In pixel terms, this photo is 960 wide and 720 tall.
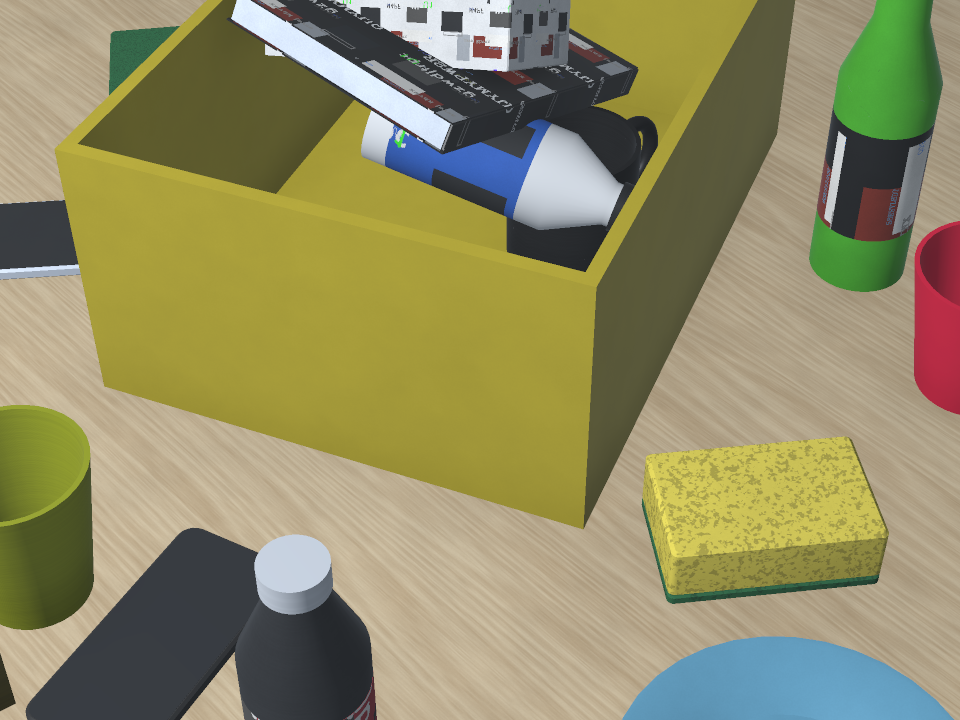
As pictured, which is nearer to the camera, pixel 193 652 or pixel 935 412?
pixel 193 652

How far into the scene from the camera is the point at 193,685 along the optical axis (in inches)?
32.71

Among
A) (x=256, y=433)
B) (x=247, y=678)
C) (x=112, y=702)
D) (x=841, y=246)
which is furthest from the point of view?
(x=841, y=246)

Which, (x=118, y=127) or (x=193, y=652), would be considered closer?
(x=193, y=652)

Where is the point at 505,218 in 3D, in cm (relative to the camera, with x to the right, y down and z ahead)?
(1.7, -9.3, 111.5)

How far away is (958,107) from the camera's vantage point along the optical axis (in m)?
1.213

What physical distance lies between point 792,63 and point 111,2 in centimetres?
52.7

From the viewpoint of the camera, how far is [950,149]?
117.5cm

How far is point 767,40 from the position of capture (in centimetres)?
105.9

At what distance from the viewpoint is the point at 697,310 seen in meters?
1.050

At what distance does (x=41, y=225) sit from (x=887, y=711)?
0.616 metres

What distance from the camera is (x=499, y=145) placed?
95.3 centimetres

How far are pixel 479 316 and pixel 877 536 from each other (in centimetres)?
23.1

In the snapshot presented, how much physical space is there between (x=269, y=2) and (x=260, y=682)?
409 mm

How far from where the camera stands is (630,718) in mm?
805

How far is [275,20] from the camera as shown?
3.025 feet

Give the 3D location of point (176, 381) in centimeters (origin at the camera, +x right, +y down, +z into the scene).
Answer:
(-17.4, 1.2, 97.2)

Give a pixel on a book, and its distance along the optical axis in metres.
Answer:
(427, 81), 0.915 metres
